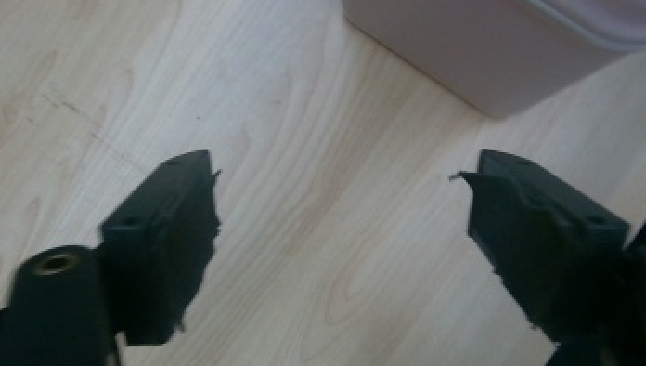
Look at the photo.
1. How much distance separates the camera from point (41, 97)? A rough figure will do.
29 cm
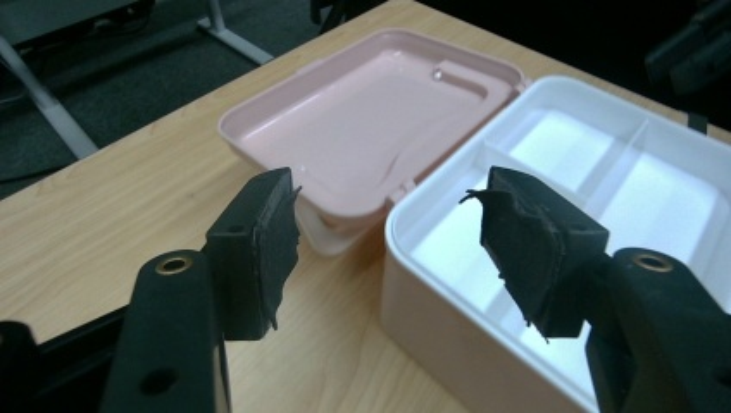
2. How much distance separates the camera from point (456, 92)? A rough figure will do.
33 cm
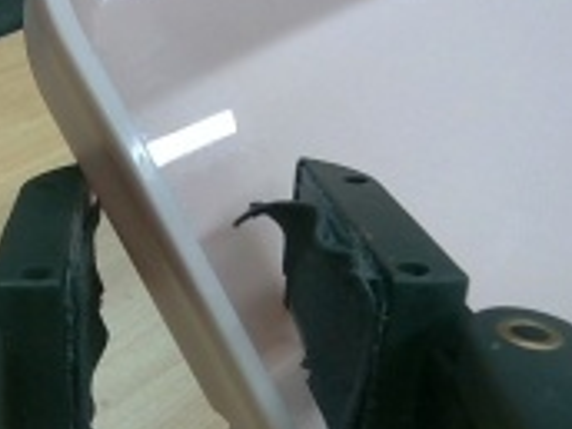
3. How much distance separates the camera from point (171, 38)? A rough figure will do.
15 cm
